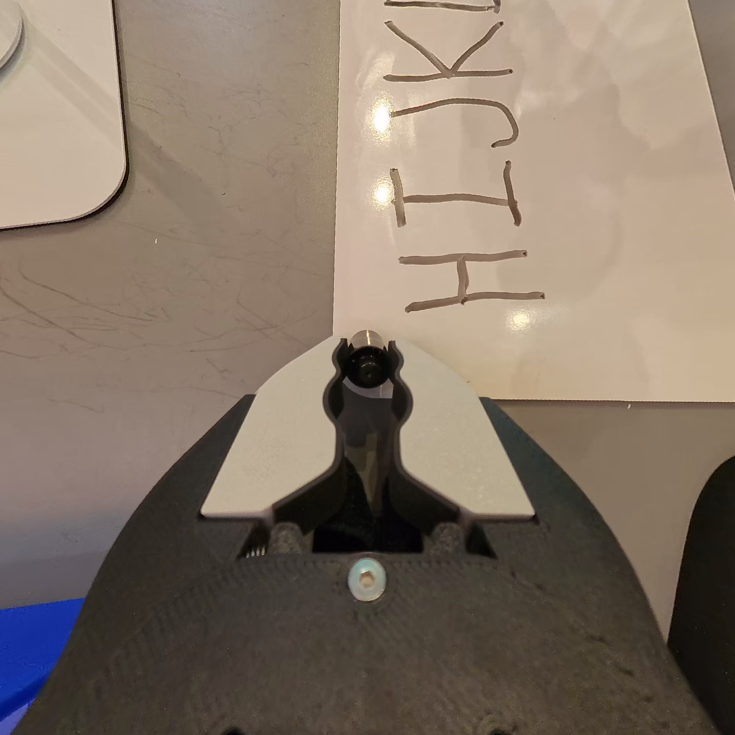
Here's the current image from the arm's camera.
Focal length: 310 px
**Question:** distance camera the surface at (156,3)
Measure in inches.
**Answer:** 6.9

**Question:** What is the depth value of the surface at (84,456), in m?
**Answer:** 0.131

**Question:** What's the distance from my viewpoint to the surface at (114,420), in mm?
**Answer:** 135

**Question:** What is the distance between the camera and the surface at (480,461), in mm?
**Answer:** 73

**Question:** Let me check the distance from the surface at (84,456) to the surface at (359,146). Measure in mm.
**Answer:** 200

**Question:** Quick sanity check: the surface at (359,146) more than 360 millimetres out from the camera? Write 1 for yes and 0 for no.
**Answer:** 0

